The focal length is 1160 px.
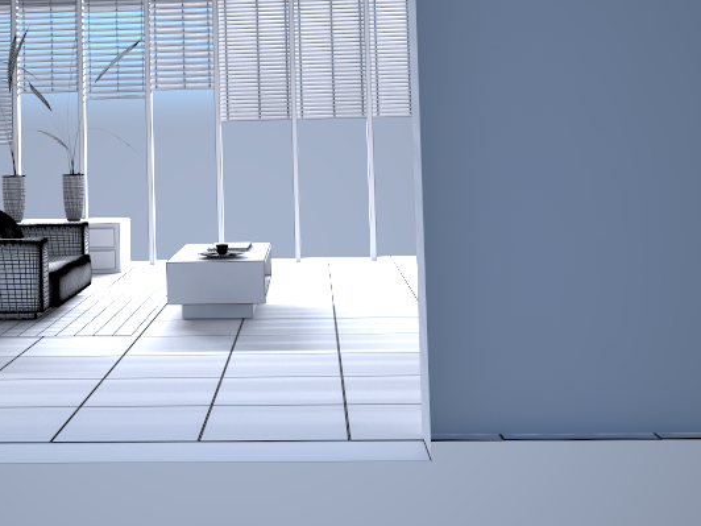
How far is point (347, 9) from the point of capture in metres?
10.9

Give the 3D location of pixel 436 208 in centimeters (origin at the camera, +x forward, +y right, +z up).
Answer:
(481, 35, 22)

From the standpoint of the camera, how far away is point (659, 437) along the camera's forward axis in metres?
4.87

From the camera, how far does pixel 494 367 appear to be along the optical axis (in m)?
4.88

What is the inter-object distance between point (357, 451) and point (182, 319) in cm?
335

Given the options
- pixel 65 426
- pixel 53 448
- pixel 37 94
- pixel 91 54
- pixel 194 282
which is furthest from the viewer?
pixel 91 54

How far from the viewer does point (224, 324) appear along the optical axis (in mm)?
7584

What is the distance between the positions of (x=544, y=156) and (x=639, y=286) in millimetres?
635

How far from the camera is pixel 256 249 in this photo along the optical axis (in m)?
8.39

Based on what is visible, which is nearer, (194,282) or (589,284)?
(589,284)

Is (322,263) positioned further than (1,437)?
Yes

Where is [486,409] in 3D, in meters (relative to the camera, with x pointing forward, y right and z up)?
(4.90, 0.54, -0.57)

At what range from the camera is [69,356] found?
21.5ft

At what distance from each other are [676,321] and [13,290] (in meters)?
4.49

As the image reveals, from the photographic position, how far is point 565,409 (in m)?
4.91

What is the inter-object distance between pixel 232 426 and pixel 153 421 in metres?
0.36

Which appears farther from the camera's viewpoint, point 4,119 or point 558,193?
point 4,119

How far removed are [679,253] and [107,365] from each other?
120 inches

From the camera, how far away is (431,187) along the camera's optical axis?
480 centimetres

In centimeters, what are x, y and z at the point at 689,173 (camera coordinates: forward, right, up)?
(482, 135, 37)

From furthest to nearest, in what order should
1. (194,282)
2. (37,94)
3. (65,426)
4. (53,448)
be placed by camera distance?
1. (37,94)
2. (194,282)
3. (65,426)
4. (53,448)

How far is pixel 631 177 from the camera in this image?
481cm

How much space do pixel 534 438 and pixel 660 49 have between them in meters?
1.63
